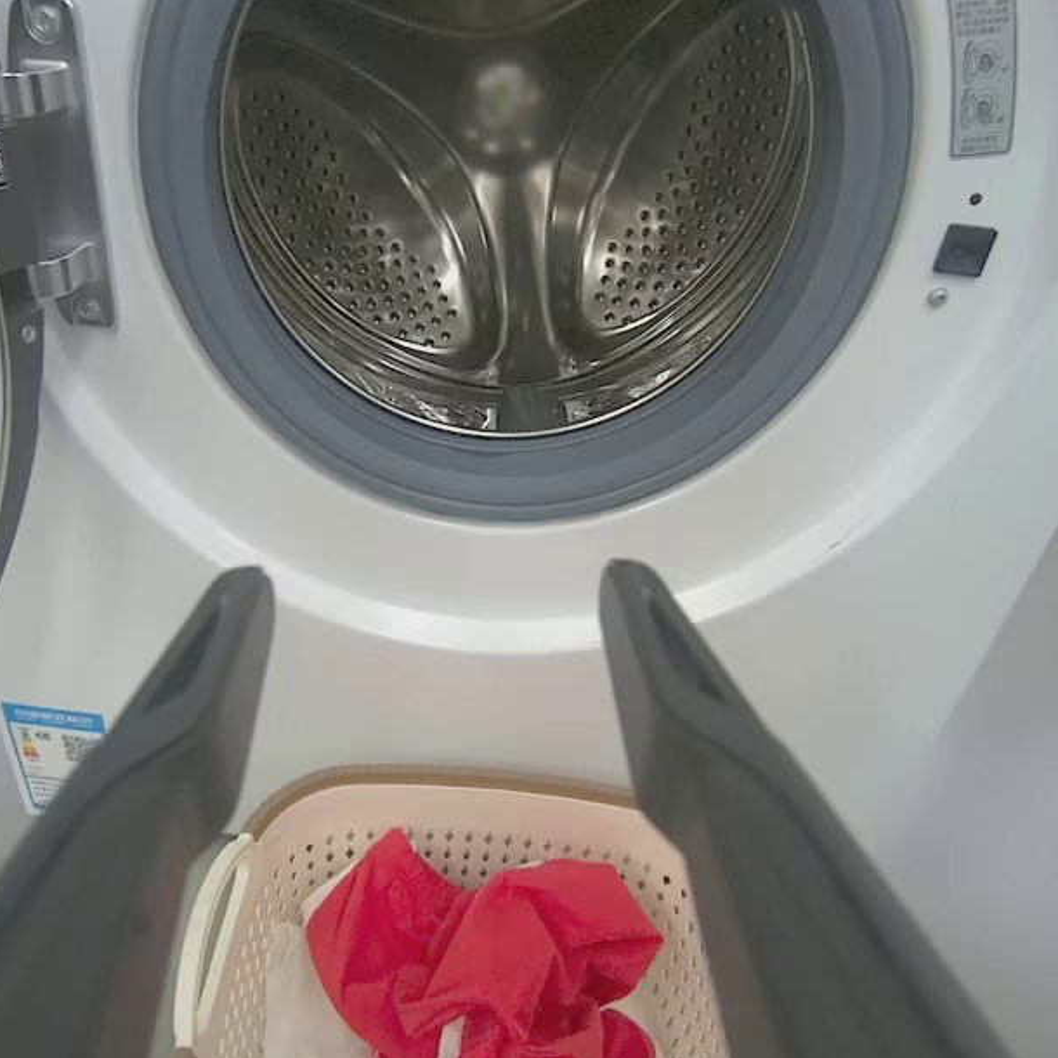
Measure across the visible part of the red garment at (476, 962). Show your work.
Actual size ≈ 19.6 cm
Edge pixels: (314, 962), (649, 962)
Size in pixels = 649 − 314 = 335 px
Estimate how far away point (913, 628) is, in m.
0.487
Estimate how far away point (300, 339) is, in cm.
50.8
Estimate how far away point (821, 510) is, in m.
0.472
